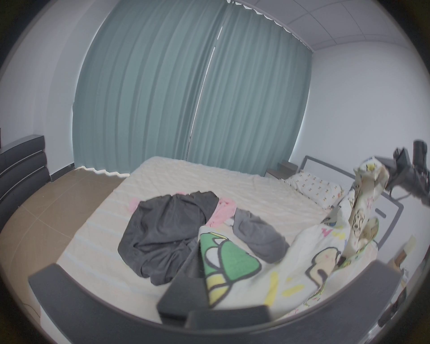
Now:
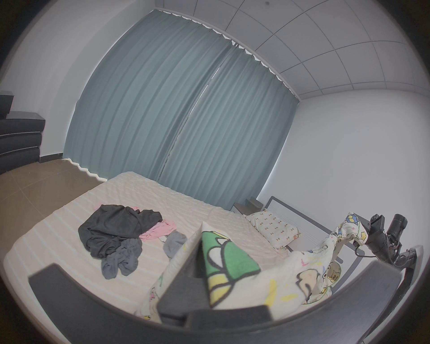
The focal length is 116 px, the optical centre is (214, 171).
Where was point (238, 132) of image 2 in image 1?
[260, 91]
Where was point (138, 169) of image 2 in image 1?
[160, 154]
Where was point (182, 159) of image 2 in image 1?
[207, 132]
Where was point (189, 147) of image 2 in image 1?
[212, 116]
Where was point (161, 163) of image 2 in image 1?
[185, 141]
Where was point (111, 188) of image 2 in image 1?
[141, 178]
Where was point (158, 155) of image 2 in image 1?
[179, 133]
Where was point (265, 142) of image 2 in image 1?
[289, 99]
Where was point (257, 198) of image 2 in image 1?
[290, 160]
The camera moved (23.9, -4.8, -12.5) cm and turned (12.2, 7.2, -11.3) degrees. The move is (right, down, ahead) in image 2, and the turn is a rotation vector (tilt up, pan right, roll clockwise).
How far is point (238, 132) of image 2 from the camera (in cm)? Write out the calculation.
Match in image 1: (260, 91)
Lens distortion: too large to triangulate
Depth by eye ≈ 167.2 cm
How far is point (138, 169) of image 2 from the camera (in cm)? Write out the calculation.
Match in image 1: (160, 154)
Lens distortion: too large to triangulate
Depth by eye ≈ 140.0 cm
